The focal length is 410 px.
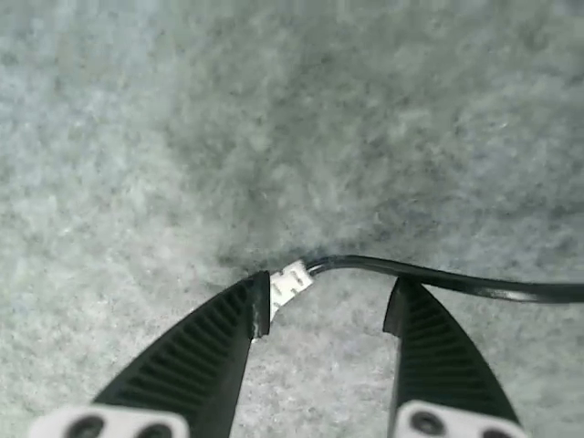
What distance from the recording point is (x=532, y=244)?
11.8 centimetres

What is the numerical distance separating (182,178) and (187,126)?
16mm

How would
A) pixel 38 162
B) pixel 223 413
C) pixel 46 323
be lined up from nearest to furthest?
pixel 223 413, pixel 38 162, pixel 46 323

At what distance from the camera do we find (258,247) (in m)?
0.133

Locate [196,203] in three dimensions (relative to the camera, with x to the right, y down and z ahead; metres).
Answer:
(-0.033, -0.005, 0.131)

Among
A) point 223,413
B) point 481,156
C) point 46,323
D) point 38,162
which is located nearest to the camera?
point 223,413

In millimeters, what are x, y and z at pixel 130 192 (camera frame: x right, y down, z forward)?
(-55, -9, 134)

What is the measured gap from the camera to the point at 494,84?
105 millimetres

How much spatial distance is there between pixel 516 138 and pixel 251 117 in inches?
2.84

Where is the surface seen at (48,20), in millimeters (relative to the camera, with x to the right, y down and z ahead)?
(-73, -58, 119)

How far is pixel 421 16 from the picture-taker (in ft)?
0.336

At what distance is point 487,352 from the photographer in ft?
0.432

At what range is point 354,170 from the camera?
119 mm

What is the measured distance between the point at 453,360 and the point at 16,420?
0.196 m

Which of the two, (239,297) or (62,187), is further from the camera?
(62,187)

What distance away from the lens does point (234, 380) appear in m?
0.097

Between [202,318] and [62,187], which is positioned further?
[62,187]

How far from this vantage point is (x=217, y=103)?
119 mm

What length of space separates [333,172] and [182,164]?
0.047m

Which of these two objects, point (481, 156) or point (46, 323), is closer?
point (481, 156)

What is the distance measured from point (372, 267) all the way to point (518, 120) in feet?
0.187

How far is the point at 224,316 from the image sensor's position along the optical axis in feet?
0.348

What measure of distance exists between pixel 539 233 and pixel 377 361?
6.5 centimetres
